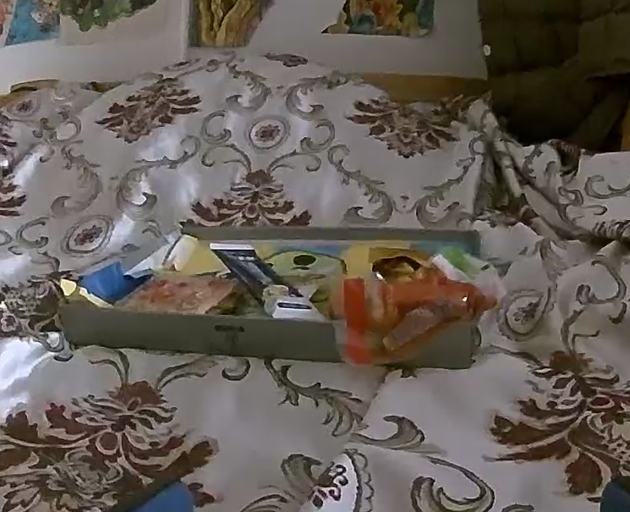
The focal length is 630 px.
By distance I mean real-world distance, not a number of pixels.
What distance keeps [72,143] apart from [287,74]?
14.17 inches

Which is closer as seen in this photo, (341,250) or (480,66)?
(341,250)

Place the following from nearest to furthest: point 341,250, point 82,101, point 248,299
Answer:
point 248,299 < point 341,250 < point 82,101

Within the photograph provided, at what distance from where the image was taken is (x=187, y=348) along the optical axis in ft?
1.612

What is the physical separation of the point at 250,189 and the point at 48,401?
0.469 m

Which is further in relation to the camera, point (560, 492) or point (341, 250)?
point (341, 250)

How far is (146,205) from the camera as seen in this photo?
0.782 m

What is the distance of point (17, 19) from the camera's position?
129.7 cm

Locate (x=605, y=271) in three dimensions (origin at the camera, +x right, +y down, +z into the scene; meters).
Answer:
(0.254, 0.009, 0.515)

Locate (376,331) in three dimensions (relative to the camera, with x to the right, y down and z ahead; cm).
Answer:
(4.2, 5.1, 43.0)

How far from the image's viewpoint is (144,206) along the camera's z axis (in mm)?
782

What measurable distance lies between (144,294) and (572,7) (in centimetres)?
75.9

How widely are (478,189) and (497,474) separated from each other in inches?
21.31

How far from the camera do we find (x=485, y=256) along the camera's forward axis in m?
0.643

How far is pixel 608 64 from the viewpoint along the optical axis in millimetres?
770

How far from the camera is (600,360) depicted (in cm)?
42.6

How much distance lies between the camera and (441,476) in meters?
0.299
